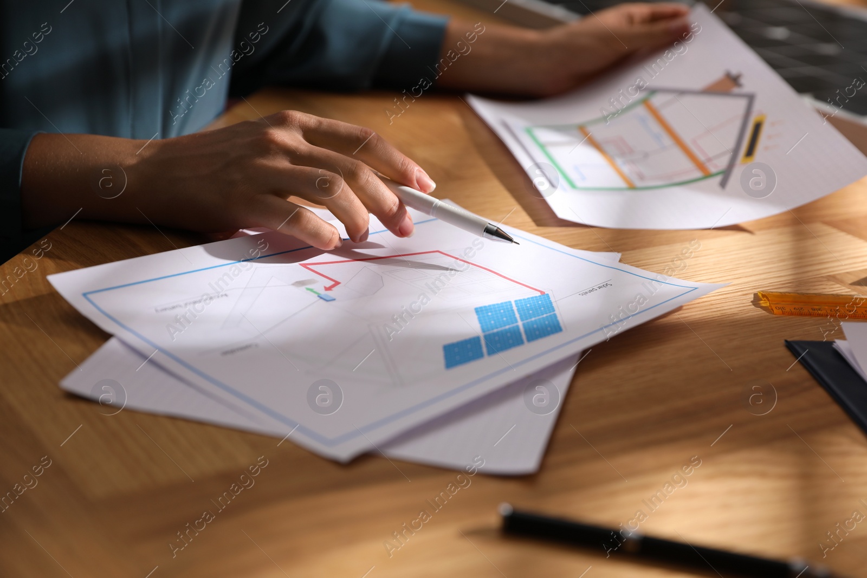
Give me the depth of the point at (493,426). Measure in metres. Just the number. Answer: 0.438
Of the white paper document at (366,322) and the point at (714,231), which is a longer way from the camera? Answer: point at (714,231)
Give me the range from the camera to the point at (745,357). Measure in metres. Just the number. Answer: 0.490
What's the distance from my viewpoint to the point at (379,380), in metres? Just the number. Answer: 0.453
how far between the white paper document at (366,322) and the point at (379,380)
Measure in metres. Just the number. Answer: 0.046
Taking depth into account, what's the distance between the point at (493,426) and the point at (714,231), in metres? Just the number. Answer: 0.252
